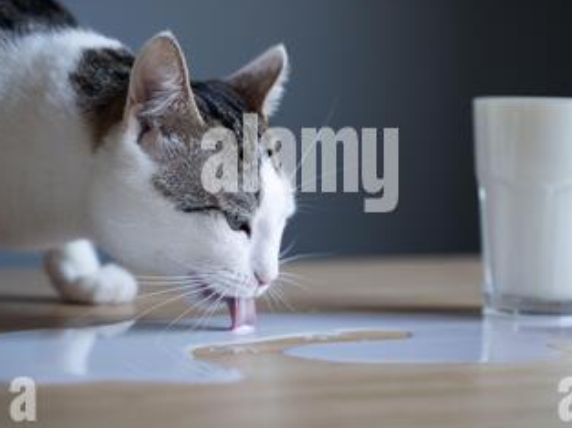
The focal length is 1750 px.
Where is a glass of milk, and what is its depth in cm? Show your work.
Pixel: (541, 200)
Edges: (538, 311), (547, 97)
Apparent span = sqrt((547 - 538)^2 + (311 - 97)^2) = 214 px
True span ≈ 12.3 cm
Depth = focal length * true span / apparent span = 1750 * 12.3 / 214 = 100.6 cm
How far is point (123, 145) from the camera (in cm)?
93.5
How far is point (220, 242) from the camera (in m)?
0.927
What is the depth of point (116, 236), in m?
0.950
